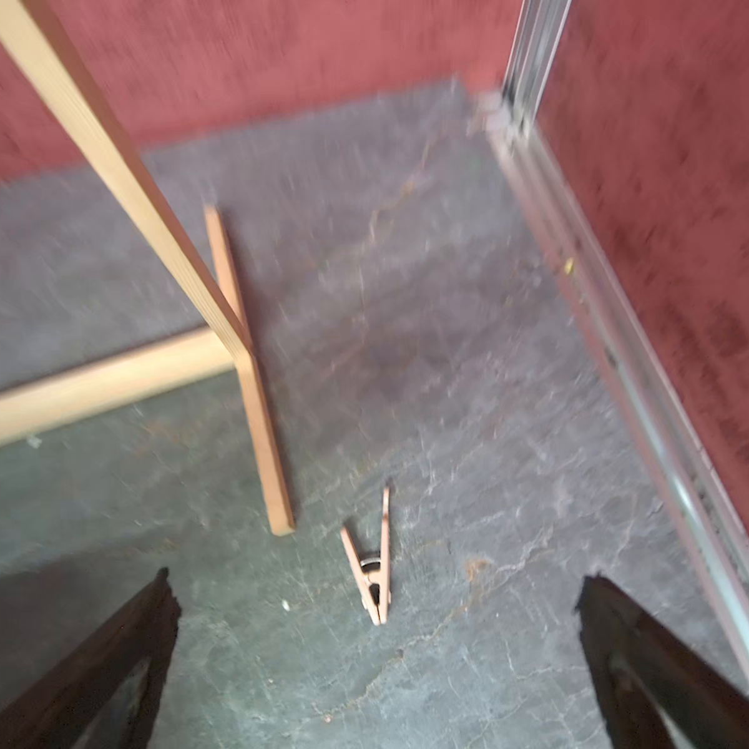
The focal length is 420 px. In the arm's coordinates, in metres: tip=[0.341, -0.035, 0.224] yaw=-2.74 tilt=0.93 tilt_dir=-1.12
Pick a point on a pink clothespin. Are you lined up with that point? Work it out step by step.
Pink clothespin: at (375, 569)
Going straight down, the gripper lands at: (395, 596)
Offset right in the image ≈ -0.013 m
Offset up in the image ≈ 0.015 m
Image right, in the arm's axes = (cos(yaw), sin(yaw)) = (cos(-2.74), sin(-2.74)) = (-0.920, -0.391)
Image up, in the arm's axes = (-sin(yaw), cos(yaw)) = (0.391, -0.920)
Move = offset right × image right + offset up × image up = -0.013 × (-0.920, -0.391) + 0.015 × (0.391, -0.920) = (0.018, -0.009) m
New position = tip + move = (0.341, -0.035) + (0.018, -0.009) = (0.359, -0.044) m
Distance to move = √(0.018² + (-0.009)²) = 0.02012 m
Lined up (within 0.02 m)? 0.02012 ≥ 0.02, so no
